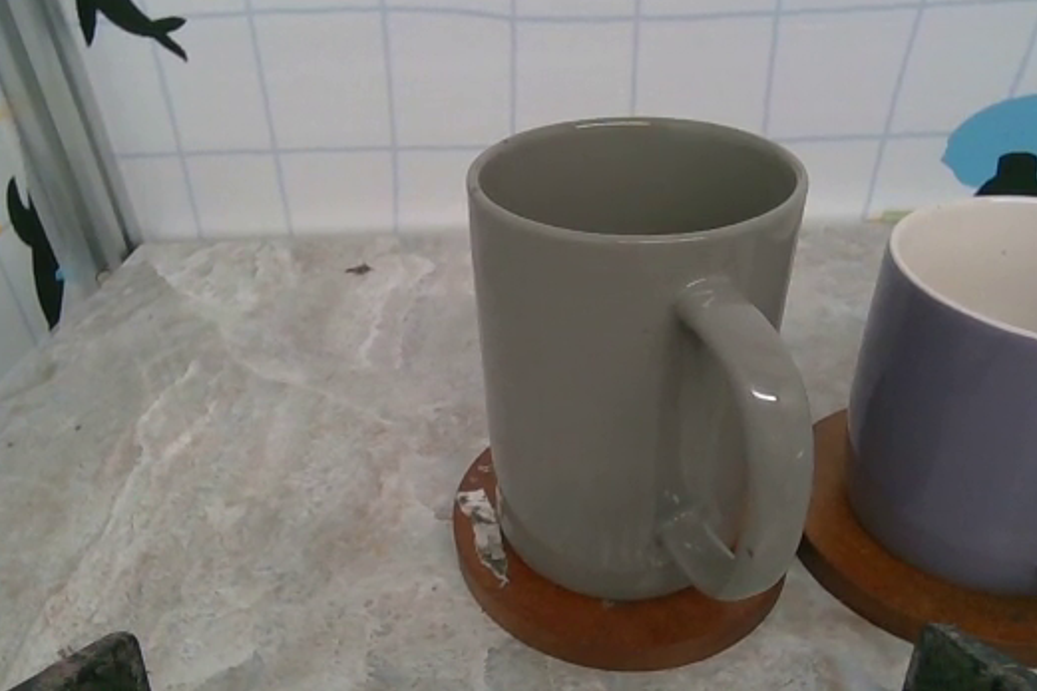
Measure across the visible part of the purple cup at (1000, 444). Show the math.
Real span ~ 11.4 cm
Edge pixels: (1000, 198), (1000, 590)
Span in pixels = 590 - 198 = 392 px
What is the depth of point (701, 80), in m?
0.449
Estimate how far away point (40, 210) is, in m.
0.463
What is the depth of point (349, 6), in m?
0.432
